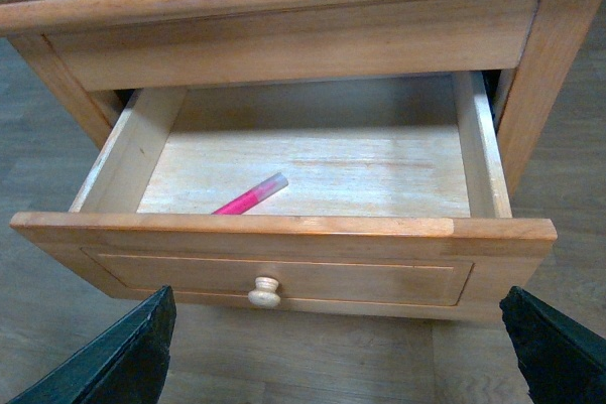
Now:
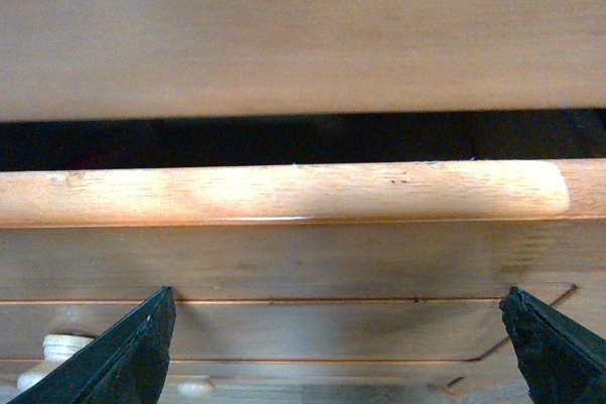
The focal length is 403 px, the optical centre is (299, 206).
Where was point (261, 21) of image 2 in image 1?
[365, 51]
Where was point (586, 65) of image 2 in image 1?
[442, 59]
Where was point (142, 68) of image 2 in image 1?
[334, 62]
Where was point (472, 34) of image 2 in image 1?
[412, 53]
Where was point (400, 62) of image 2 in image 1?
[397, 59]
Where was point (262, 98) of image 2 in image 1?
[362, 69]
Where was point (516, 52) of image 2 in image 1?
[424, 56]
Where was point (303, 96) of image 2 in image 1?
[373, 68]
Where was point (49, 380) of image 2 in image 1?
on the gripper
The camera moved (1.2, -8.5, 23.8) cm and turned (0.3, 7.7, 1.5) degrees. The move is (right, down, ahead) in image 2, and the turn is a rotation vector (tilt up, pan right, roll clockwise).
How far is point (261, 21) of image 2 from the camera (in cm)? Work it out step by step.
Same point in image 1: (365, 51)
Lens distortion: small
Corrected for the turn = (365, 51) rotated by (-0.3, -7.7, -1.5) degrees = (306, 54)
Disparity in x = 306 - 261 = 45 px
Pixels from centre = 306 - 299 = 7 px
Depth = (focal length · move right - pixels from centre · move ahead) / disparity = (403 · 1.2 - 7 · 23.8) / 45 = (483.6 - 166.6) / 45 = 317 / 45 = 7.0 cm
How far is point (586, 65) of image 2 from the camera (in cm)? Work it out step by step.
Same point in image 1: (442, 59)
Lens distortion: small
Corrected for the turn = (442, 59) rotated by (-0.3, -7.7, -1.5) degrees = (380, 64)
Disparity in x = 380 - 586 = -206 px
Pixels from centre = 380 - 299 = 81 px
Depth = (focal length · move right - pixels from centre · move ahead) / disparity = (403 · 1.2 - 81 · 23.8) / (-206) = (483.6 - 1927.8) / (-206) = -1444.2 / (-206) = 7.0 cm
